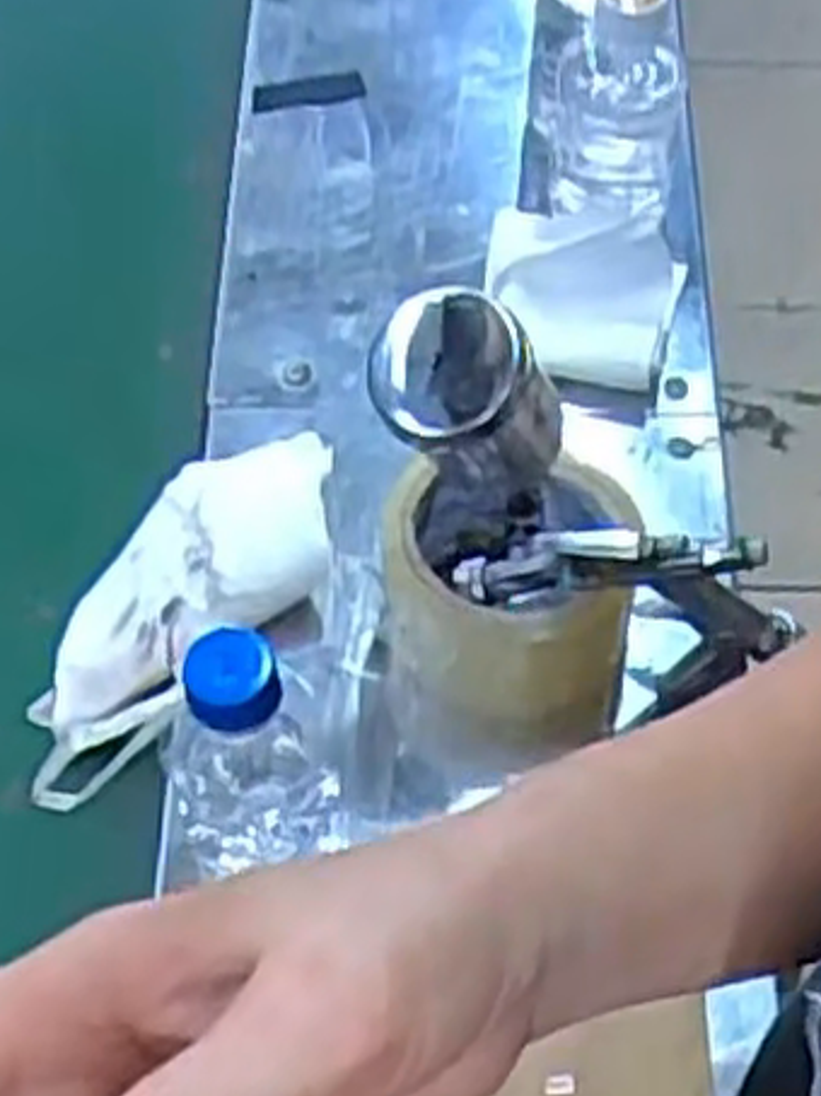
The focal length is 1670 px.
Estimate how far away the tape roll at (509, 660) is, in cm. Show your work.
Opposite edges: (433, 463), (435, 767)
Real span ≈ 12.5 cm
Span in the image = √((435 − 433)² + (767 − 463)²) = 304 px
Depth = focal length × real span ÷ span in the image = 1670 × 12.5 ÷ 304 = 68.7 cm
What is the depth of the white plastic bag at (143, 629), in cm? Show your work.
Opposite edges: (31, 724), (332, 450)
Real span ≈ 17.1 cm
Span in the image = √((332 − 31)² + (724 − 450)²) = 407 px
Depth = focal length × real span ÷ span in the image = 1670 × 17.1 ÷ 407 = 70.2 cm
